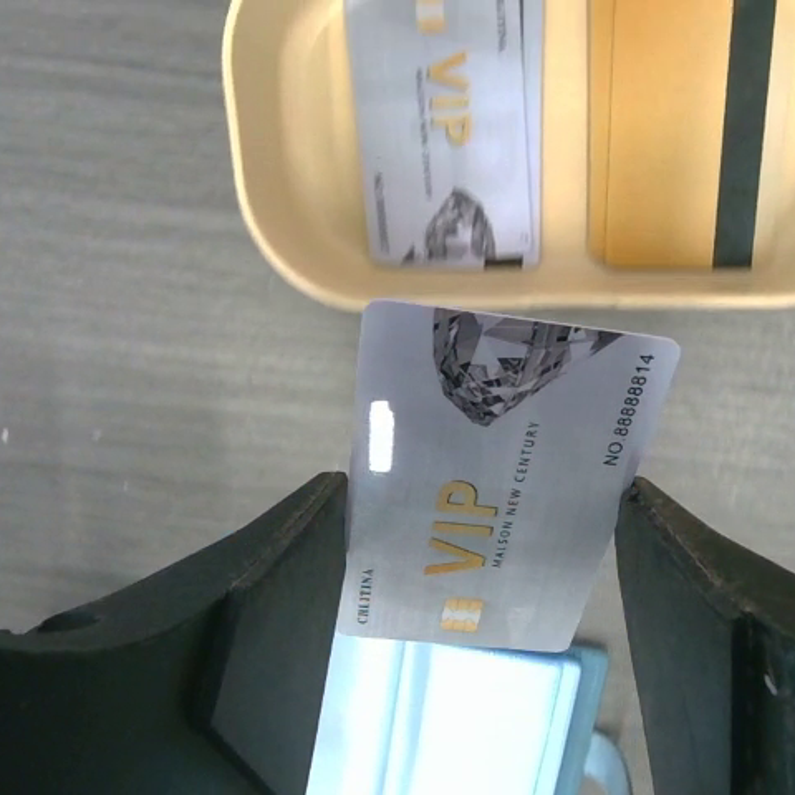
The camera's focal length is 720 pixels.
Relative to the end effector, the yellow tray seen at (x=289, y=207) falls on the left.
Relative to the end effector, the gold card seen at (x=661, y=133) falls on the right.
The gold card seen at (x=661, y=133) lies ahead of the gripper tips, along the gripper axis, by 0.129 m.
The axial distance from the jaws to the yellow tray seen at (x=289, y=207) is 0.111 m.
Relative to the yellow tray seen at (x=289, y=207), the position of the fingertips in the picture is lower.
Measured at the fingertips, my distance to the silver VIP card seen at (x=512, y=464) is 0.016 m.
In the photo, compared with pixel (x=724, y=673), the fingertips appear higher.
